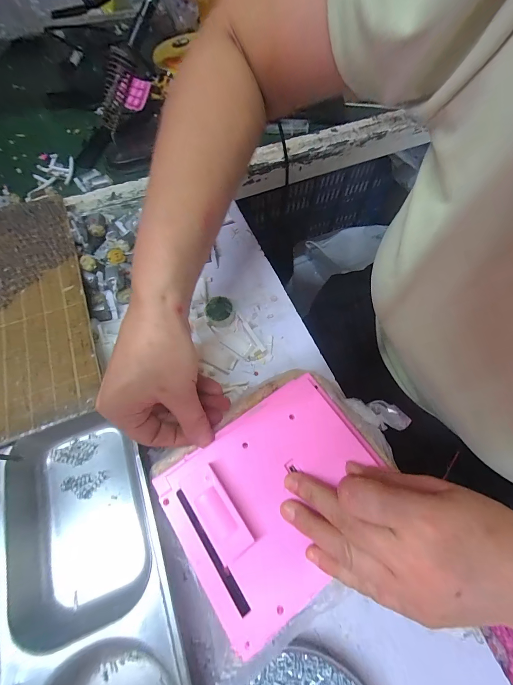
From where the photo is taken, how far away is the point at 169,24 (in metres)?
0.65

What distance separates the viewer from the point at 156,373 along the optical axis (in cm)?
20.4

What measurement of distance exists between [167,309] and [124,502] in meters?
0.18

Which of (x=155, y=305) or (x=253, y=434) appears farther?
(x=253, y=434)

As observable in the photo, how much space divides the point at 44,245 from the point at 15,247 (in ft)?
0.10

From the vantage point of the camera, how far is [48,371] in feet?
0.91

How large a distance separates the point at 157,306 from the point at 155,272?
0.077 feet

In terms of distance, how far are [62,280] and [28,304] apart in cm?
4.0

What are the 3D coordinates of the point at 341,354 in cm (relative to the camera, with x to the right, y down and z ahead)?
(12.2, 1.7, 43.4)

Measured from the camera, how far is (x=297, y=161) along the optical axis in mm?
477

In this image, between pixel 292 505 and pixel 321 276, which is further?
pixel 321 276

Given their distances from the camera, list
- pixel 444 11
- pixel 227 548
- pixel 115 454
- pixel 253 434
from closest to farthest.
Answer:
pixel 444 11, pixel 227 548, pixel 253 434, pixel 115 454

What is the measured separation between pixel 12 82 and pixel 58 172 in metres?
0.30

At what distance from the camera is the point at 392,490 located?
0.18 m

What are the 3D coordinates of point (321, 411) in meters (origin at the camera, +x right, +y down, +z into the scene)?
(0.055, 0.058, 0.256)

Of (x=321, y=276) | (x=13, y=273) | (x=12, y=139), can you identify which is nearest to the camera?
(x=13, y=273)

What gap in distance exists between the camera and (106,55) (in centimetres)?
58.4

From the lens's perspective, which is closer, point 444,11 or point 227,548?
point 444,11

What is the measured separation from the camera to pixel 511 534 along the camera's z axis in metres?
0.17

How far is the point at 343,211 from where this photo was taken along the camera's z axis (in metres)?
1.14

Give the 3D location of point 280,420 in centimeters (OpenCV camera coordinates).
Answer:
(2.0, 6.4, 24.9)

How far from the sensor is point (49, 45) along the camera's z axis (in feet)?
1.85

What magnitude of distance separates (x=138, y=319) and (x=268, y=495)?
0.521ft
